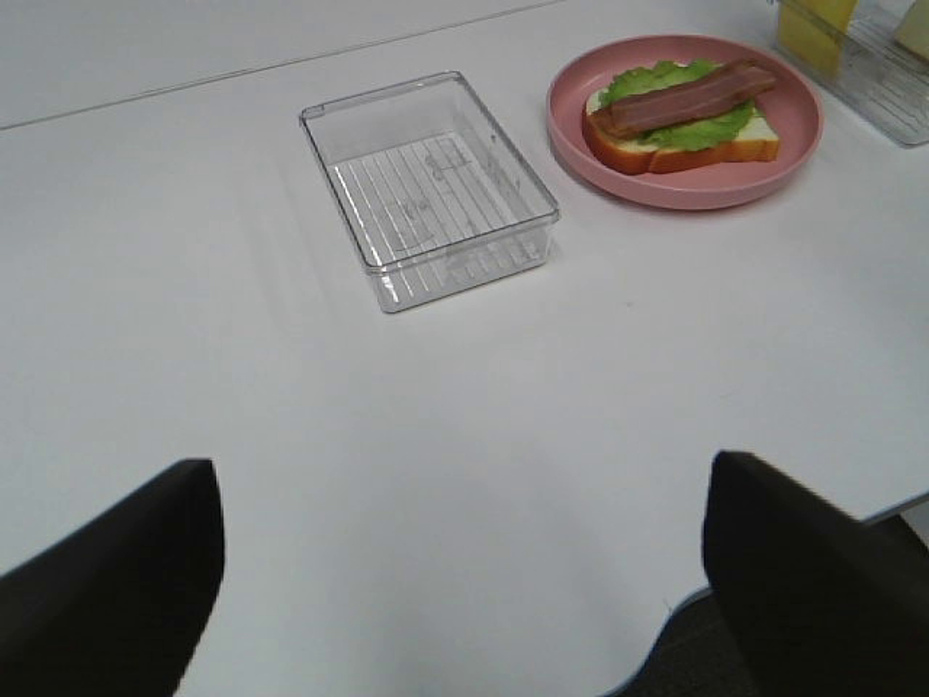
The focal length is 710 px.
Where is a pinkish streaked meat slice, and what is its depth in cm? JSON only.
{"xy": [704, 98], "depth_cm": 55.6}
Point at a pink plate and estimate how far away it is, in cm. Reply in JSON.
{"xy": [791, 108], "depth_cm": 57.0}
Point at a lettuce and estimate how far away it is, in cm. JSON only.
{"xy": [711, 131], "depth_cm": 54.4}
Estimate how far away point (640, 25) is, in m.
0.70
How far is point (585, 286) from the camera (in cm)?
48.4
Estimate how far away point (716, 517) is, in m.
0.12
